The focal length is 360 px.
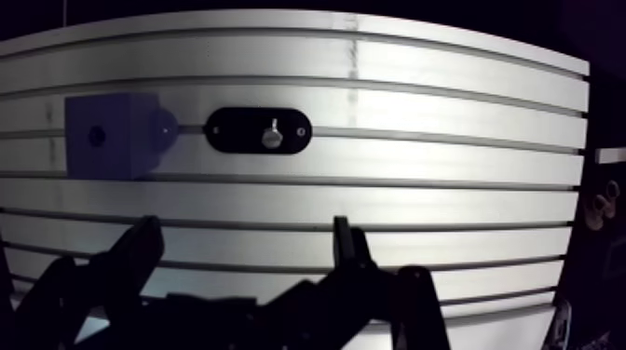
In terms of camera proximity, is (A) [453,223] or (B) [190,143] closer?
(B) [190,143]

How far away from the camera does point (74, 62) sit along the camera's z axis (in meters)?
0.321

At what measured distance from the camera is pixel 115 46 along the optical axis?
0.321m

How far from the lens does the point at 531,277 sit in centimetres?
40.7

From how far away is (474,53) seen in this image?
1.140 ft

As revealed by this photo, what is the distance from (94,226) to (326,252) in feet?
0.891

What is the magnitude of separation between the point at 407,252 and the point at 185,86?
0.976 ft

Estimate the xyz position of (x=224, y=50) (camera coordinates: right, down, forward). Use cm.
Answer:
(-8.5, -13.3, 33.1)

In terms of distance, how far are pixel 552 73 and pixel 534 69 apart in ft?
0.109

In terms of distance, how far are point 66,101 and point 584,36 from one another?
1.229 m

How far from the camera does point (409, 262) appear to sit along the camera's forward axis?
0.389m

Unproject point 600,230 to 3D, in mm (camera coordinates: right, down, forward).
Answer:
(1619, 255, 1485)

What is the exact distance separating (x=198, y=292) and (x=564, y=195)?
477mm

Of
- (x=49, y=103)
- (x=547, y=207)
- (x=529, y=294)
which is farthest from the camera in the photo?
(x=529, y=294)

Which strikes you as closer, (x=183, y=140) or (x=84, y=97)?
(x=84, y=97)

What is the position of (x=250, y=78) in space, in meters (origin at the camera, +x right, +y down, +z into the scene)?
(-0.059, -0.106, 0.344)

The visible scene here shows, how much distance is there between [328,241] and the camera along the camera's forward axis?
1.238 ft

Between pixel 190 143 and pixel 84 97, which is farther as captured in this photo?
pixel 190 143

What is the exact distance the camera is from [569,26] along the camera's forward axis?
76.7 cm

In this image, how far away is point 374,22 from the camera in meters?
0.333

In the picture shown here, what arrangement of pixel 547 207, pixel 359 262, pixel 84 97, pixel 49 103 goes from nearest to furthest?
pixel 359 262 < pixel 84 97 < pixel 49 103 < pixel 547 207

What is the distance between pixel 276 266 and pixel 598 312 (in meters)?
2.341

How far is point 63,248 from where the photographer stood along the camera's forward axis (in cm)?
36.6
